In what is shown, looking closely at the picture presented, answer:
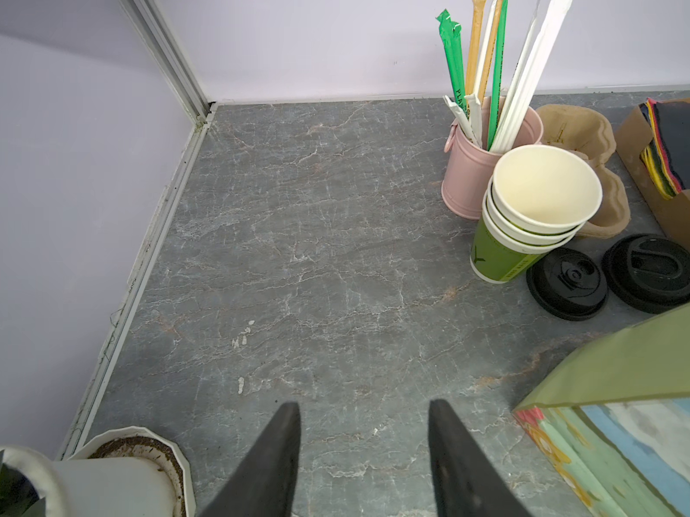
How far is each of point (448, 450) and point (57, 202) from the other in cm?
50.6

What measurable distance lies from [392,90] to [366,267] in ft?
1.210

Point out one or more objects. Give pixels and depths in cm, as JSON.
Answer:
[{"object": "side wall", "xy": [51, 202], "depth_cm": 37.4}, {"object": "straw bucket", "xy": [472, 179], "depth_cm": 35.5}, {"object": "paper bag", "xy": [656, 403], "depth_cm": 13.9}]

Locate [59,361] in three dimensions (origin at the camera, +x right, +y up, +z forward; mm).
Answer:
(-358, -121, 385)

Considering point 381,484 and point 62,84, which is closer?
point 381,484

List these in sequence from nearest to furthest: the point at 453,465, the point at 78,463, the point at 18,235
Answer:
1. the point at 453,465
2. the point at 78,463
3. the point at 18,235

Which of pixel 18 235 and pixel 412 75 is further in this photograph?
pixel 412 75

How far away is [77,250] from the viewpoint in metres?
0.406

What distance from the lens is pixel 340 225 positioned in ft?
1.408

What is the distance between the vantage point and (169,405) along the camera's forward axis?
13.66 inches

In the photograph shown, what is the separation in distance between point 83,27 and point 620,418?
681 mm

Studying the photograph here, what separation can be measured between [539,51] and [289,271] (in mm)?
380

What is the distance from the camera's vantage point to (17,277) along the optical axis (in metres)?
0.344

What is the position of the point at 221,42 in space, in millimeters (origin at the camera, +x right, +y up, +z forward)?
(-219, 359, 524)

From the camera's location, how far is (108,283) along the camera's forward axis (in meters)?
0.445

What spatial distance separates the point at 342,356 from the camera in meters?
0.347

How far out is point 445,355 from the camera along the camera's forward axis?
13.13 inches

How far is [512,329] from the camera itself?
1.104 ft
